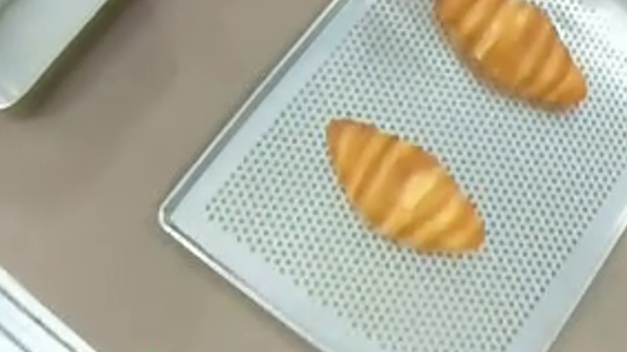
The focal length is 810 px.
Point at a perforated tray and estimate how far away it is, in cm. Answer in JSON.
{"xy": [446, 337], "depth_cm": 61.3}
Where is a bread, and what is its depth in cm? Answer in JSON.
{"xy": [397, 184], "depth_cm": 59.0}
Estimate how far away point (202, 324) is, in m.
0.594
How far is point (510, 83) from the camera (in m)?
0.655
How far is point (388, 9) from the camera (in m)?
0.677
